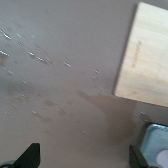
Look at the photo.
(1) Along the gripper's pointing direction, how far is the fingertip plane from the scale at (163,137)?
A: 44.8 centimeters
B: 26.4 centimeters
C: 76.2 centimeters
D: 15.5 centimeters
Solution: B
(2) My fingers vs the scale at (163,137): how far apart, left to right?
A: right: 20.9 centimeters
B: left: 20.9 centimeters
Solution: A
